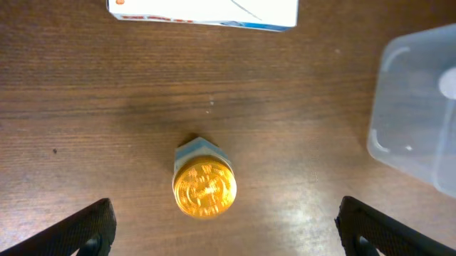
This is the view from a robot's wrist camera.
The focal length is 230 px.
fingertips to the small gold-capped bottle = 4.9 cm.
